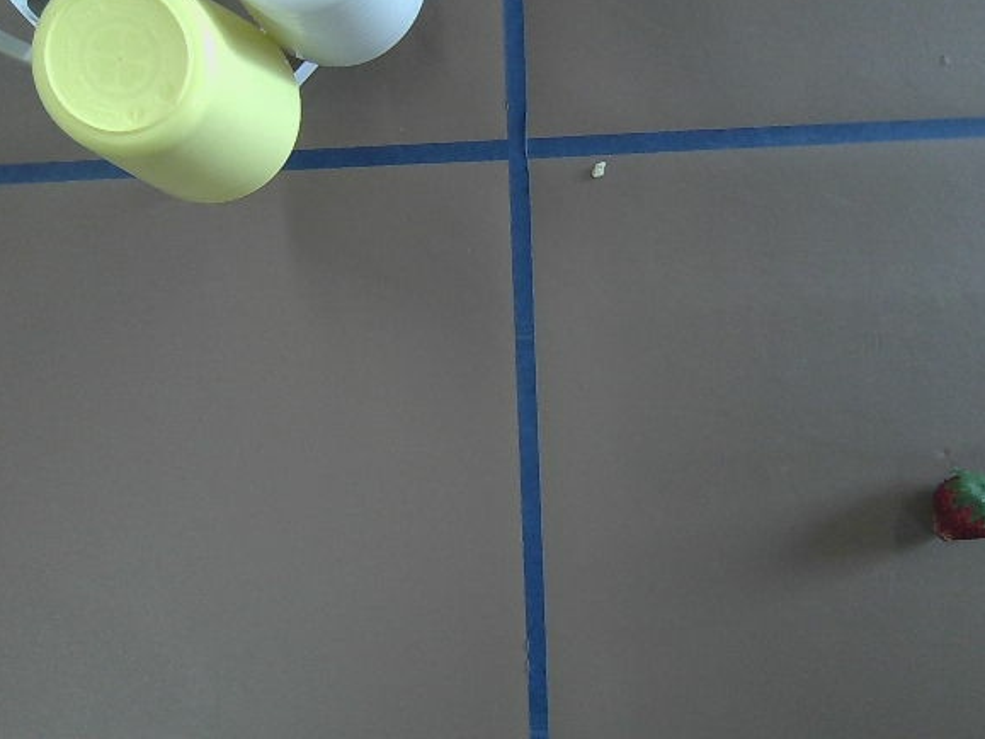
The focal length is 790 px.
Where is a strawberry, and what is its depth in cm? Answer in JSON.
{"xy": [967, 499], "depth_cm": 36.8}
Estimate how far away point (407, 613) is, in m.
0.409
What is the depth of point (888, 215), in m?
0.384
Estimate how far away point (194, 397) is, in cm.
40.4
